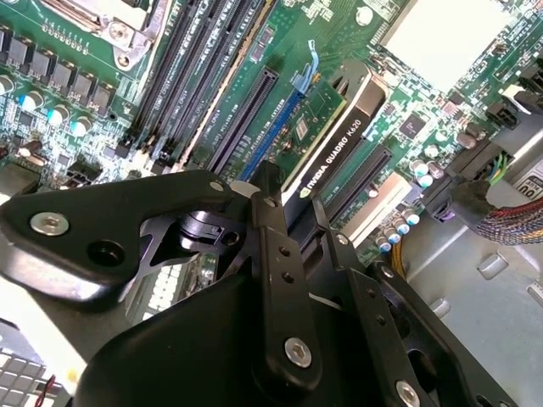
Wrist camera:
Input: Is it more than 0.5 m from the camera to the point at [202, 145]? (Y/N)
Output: N.
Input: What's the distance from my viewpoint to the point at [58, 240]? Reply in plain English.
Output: The camera is 0.063 m from the point at [58, 240].
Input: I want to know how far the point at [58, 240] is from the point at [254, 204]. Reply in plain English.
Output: approx 0.062 m
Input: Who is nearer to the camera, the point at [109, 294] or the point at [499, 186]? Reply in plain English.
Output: That would be the point at [109, 294].
